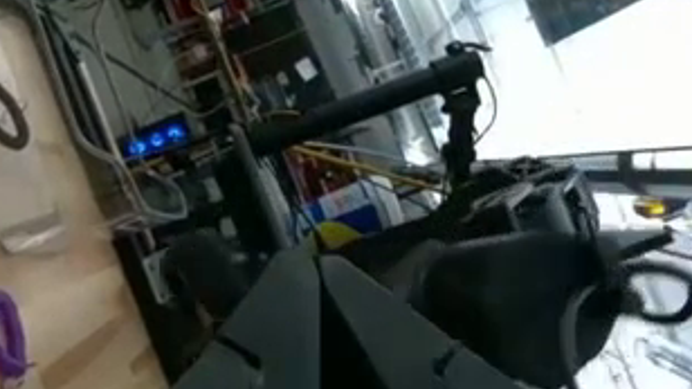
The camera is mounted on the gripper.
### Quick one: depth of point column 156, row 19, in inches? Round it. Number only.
130

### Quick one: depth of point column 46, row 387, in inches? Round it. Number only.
21

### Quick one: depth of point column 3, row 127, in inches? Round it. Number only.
25

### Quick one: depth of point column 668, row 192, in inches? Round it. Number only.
129

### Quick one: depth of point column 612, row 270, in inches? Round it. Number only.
12

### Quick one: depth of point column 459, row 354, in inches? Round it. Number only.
3

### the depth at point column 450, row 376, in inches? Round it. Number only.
3

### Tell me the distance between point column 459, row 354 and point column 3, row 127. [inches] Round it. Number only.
25

